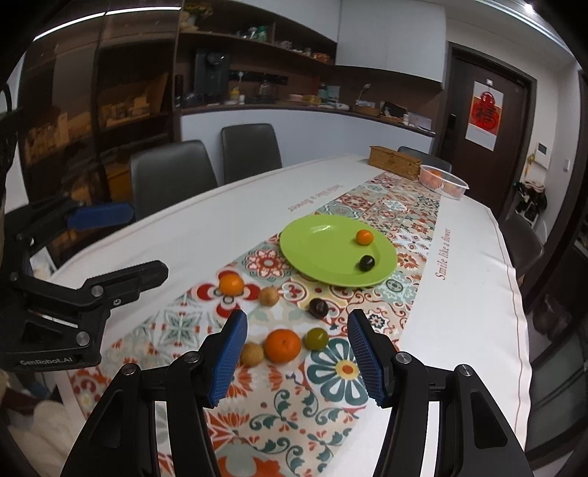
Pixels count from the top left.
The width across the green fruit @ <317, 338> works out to 2.8 cm.
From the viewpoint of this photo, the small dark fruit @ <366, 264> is 36.9 cm away.
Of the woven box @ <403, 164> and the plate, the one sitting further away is the woven box.
